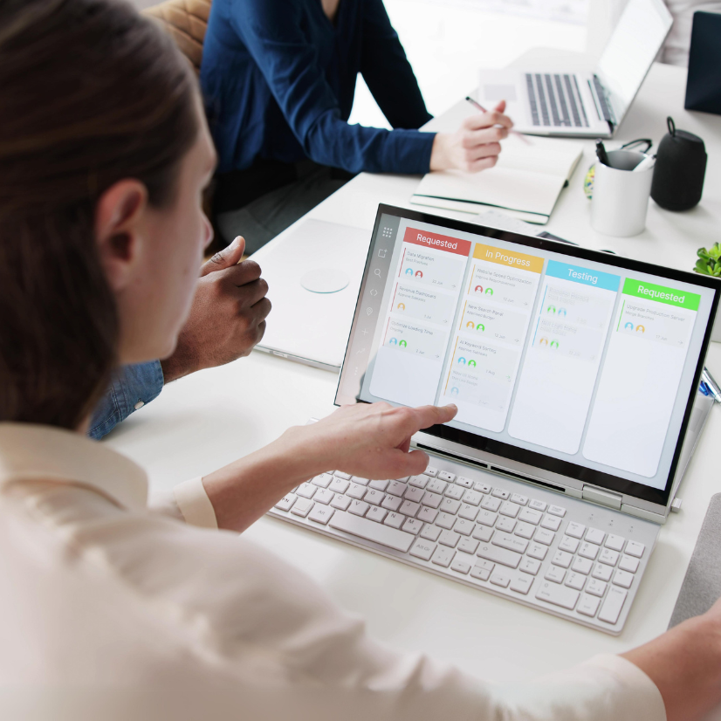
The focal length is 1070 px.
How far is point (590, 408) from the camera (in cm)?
98.7
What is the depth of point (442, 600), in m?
0.917
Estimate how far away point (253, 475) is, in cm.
96.0
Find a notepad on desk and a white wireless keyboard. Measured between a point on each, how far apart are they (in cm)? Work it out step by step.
Notepad on desk: at (507, 181), depth ≈ 158.7 cm
White wireless keyboard: at (490, 537), depth ≈ 96.3 cm
Difference across the image ≈ 41.5 cm
Depth difference = 158.7 - 96.3 = 62.4 cm
Distance = √(difference across the image² + depth difference²) = √(41.5² + 62.4²) = 74.9 cm
